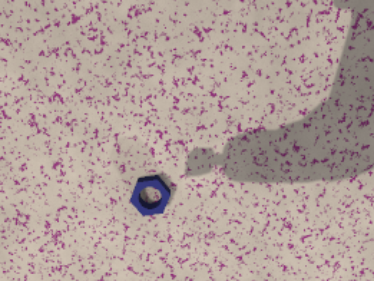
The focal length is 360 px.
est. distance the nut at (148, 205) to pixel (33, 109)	13.1 centimetres.
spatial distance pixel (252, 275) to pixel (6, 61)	30.1 centimetres.
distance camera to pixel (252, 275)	35.5 centimetres.
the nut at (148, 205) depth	33.0 centimetres.
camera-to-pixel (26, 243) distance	33.9 centimetres.
